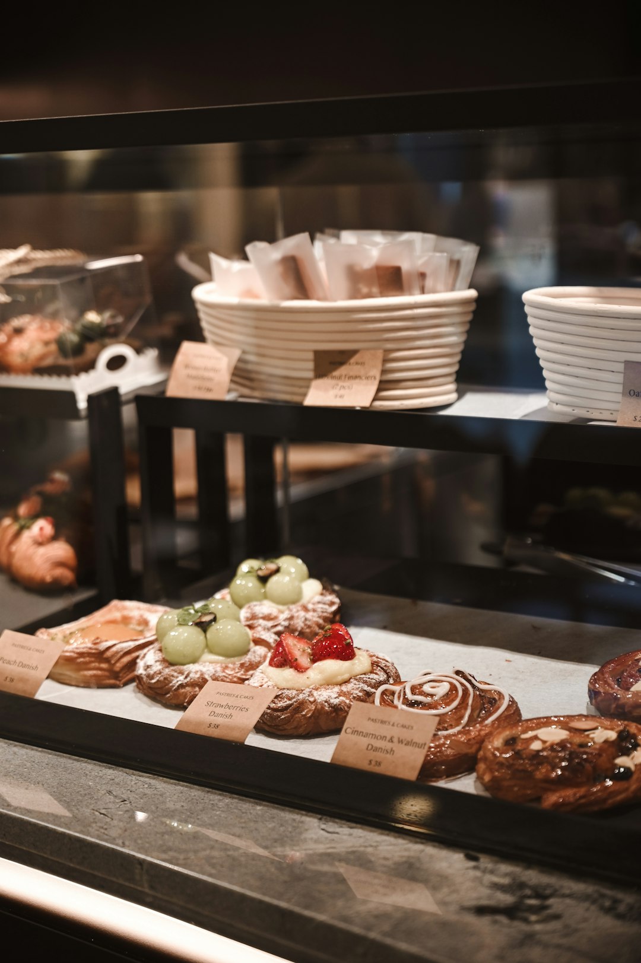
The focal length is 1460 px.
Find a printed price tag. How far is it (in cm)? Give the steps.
Pixel: (384, 740)
Opposite edges: (338, 740), (431, 740)
Size in pixels = 431 − 338 = 93 px
Actual size ≈ 7.0 cm
Distance from the camera = focal length × actual size / size in pixels = 1460 × 7.0 / 93 = 109.9 cm
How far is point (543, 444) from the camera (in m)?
1.203
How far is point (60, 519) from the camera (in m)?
1.618
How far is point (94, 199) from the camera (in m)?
1.568
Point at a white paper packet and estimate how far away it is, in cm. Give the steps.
Pixel: (371, 269)
Opposite edges: (327, 270), (418, 269)
Size in pixels = √((418 − 327)² + (270 − 269)²) = 91 px
Actual size ≈ 7.9 cm
Distance from the camera = focal length × actual size / size in pixels = 1460 × 7.9 / 91 = 126.7 cm
